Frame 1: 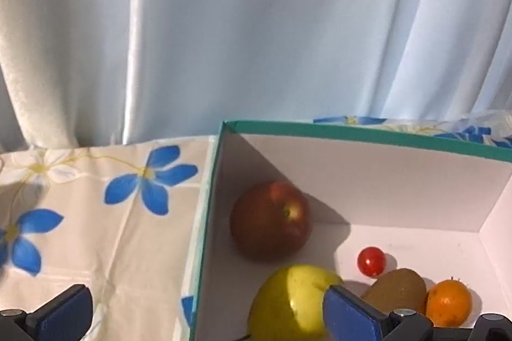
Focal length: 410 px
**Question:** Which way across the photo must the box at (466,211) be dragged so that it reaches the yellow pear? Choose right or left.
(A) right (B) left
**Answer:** B

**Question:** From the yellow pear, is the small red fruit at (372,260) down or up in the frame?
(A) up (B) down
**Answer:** A

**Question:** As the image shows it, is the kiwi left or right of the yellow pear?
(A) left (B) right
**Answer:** B

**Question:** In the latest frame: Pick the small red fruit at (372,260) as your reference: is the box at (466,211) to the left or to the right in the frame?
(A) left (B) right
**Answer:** B

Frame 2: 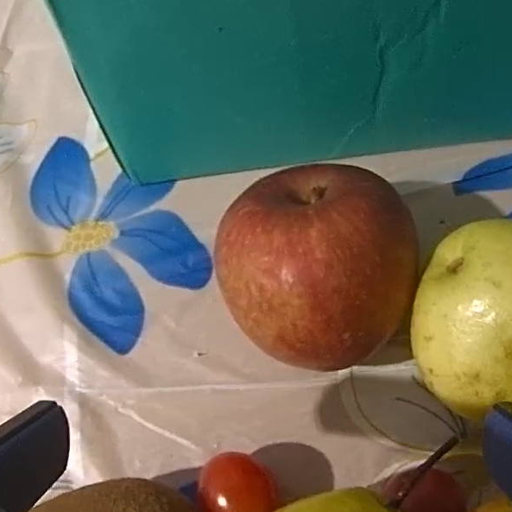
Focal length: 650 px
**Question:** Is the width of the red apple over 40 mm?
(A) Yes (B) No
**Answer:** A

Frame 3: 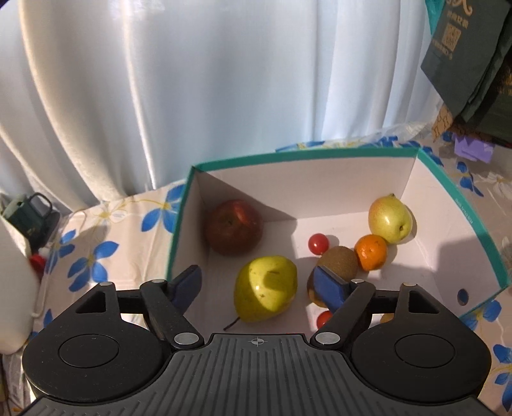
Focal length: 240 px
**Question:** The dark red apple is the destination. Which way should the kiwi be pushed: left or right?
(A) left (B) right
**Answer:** A

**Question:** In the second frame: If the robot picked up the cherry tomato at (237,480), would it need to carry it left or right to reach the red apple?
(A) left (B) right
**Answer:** B

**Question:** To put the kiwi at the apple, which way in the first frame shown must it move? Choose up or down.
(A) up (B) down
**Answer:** A

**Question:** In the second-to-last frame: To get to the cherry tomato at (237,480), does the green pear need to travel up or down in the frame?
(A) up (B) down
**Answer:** B

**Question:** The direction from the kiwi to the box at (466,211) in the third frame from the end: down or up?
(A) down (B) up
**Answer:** B

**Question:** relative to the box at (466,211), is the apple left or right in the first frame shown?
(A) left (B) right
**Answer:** A

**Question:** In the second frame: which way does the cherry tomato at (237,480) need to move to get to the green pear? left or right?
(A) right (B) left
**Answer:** A

